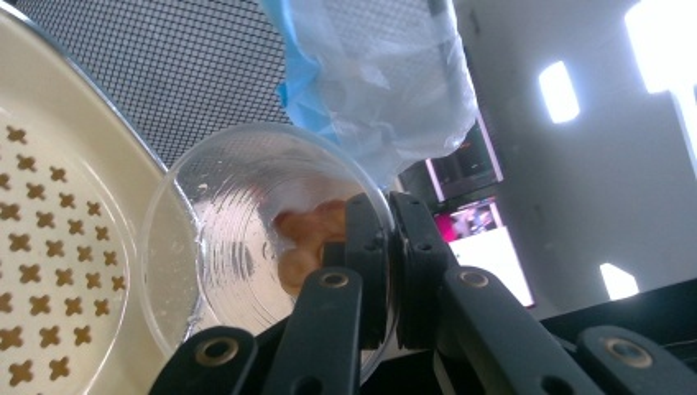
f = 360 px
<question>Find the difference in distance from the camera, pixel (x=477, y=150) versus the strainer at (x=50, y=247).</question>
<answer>Roughly 1.66 meters farther from the camera.</answer>
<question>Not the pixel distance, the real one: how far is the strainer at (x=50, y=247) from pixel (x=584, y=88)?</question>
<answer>Roughly 3.63 meters.</answer>
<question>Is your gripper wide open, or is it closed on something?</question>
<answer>My gripper is closed on the rim of a clear container.</answer>
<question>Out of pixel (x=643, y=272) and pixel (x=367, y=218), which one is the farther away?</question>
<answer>Pixel (x=643, y=272), by depth.</answer>
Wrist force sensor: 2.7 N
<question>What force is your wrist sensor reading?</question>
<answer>My wrist force sensor reads 2.7 N.</answer>
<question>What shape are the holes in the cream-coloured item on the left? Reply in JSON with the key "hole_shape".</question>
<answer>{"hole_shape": "cross"}</answer>
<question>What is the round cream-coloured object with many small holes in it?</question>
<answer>It looks like a colander.</answer>
